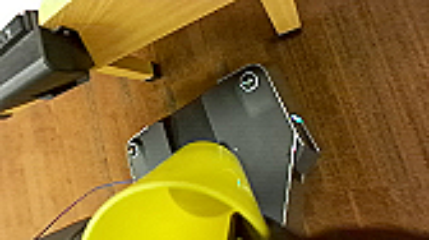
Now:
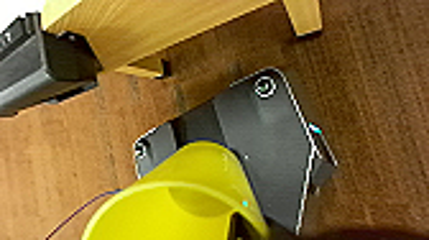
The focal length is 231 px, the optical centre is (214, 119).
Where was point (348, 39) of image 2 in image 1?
[325, 36]
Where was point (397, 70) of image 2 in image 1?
[370, 62]
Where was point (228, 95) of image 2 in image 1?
[215, 92]
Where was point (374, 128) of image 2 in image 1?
[353, 118]
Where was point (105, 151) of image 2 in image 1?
[99, 156]
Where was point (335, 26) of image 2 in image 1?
[313, 24]
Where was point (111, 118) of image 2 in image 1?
[103, 122]
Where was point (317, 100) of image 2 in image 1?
[300, 94]
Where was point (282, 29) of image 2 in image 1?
[265, 29]
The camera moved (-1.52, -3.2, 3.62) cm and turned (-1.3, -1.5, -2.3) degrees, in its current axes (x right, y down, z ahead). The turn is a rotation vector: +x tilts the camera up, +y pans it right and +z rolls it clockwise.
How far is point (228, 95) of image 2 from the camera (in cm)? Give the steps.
In image 1: (215, 92)
Lens distortion: small
With the camera's turn undone = (215, 92) rotated by (1.3, 1.5, 2.3) degrees = (222, 87)
Shift in y = 87 - 95 = -8 px, too small to triangulate
Depth ~ 68.8 cm
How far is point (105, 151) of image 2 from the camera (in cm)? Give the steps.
In image 1: (99, 156)
Lens distortion: small
With the camera's turn undone = (99, 156) rotated by (1.3, 1.5, 2.3) degrees = (106, 146)
Shift in y = 146 - 151 = -5 px, too small to triangulate
Depth ~ 144.3 cm
